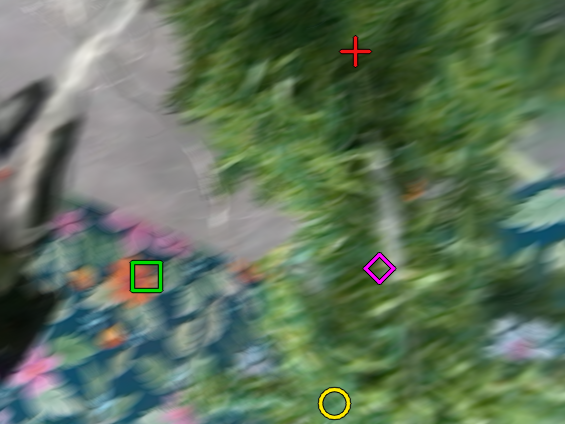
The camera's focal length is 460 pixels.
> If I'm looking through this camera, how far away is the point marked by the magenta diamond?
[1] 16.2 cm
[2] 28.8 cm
[1]
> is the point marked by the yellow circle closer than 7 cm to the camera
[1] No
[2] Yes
[1]
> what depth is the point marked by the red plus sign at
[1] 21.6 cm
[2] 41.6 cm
[1]
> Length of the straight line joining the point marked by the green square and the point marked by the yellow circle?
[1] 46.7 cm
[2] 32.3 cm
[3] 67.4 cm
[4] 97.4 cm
[3]
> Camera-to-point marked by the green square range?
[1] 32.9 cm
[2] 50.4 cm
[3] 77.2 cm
[3]
